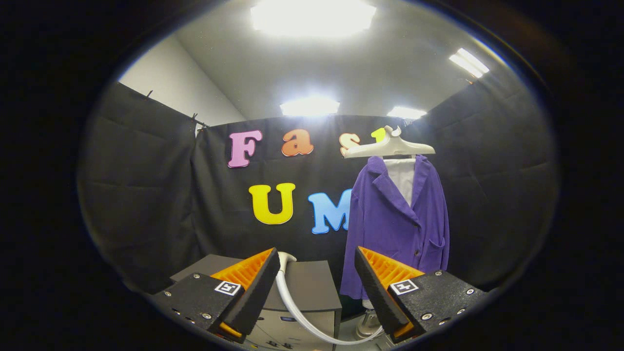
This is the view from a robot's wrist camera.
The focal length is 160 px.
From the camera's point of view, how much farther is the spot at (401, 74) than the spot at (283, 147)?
622mm.
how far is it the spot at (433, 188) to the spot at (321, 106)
2820mm.
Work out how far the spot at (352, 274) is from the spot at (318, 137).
996mm.
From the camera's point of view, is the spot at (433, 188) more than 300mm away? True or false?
True.
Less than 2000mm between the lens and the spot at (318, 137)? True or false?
True.
